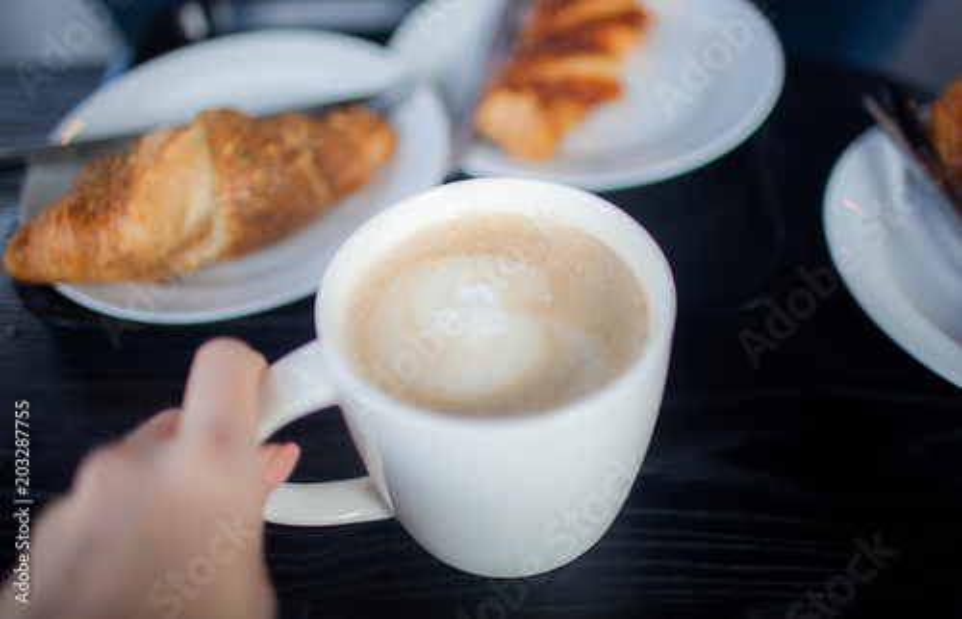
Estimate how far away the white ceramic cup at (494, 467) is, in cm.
36.8
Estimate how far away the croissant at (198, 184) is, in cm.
51.9
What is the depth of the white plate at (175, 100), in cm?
56.2
